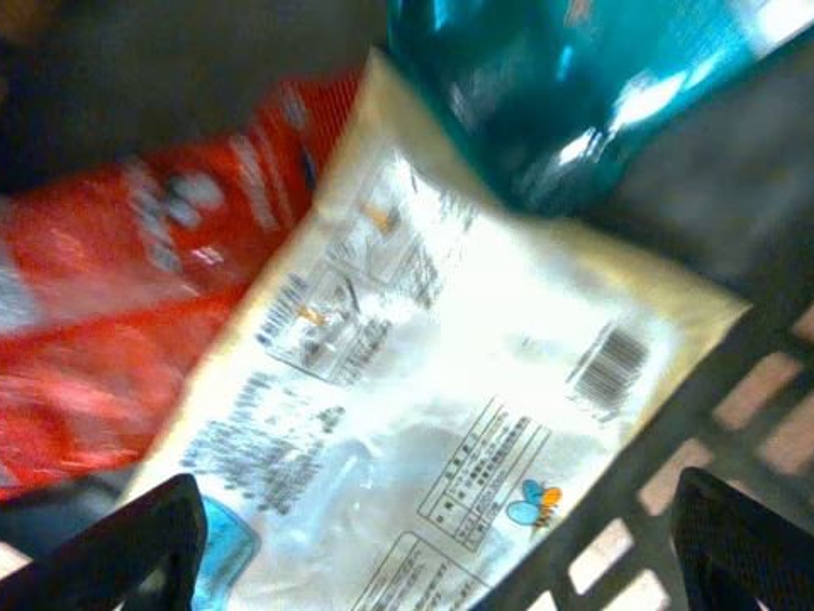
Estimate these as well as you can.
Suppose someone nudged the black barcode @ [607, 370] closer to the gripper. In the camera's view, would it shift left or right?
Left.
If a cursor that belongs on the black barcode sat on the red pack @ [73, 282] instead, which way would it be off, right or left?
Left.
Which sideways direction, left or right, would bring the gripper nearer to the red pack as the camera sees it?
Left.
